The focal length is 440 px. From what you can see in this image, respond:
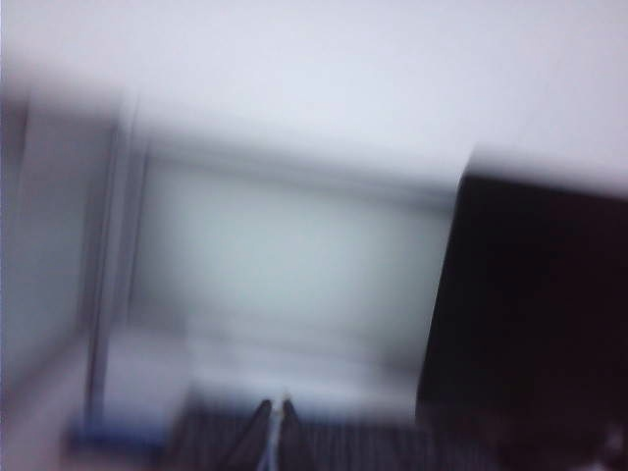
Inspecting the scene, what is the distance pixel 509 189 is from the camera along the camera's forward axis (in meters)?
0.546

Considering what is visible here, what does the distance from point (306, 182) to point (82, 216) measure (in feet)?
0.974

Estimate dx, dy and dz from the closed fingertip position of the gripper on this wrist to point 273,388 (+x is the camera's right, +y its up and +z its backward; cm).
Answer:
(-6.5, -19.2, -58.1)

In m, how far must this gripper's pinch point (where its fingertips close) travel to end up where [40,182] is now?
0.483

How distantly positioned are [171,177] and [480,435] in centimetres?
59.7

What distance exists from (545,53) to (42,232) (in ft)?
2.240

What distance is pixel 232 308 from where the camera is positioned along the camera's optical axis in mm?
670

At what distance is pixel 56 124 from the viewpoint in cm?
48.8

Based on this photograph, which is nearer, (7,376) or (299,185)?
(7,376)

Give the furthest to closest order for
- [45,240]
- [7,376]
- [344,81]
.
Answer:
[344,81]
[45,240]
[7,376]

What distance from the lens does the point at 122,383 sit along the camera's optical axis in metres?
0.664

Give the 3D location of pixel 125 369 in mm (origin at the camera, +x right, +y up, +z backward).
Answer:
(-291, -196, -661)

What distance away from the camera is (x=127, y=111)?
1.988 ft

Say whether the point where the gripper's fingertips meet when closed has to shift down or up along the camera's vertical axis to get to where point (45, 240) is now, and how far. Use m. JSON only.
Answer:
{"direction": "up", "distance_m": 0.033}

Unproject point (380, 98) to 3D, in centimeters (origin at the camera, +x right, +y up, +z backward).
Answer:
(8.1, 19.4, -62.6)

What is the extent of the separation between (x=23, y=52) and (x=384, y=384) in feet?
2.252

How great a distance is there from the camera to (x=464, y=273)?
1.846 ft

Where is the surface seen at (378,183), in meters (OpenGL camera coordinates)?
(0.081, 0.076, -0.645)

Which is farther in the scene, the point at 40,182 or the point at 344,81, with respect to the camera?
the point at 344,81

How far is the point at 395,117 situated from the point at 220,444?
0.497m

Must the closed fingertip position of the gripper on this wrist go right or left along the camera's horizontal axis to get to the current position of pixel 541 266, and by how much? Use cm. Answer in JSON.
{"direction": "right", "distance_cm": 28.5}

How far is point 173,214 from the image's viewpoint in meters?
0.643

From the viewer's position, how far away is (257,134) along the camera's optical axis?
0.625 metres

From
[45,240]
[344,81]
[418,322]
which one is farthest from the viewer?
[418,322]

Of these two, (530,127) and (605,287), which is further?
(530,127)

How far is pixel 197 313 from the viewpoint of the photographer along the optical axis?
0.669 m

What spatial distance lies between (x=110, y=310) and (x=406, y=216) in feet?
1.478
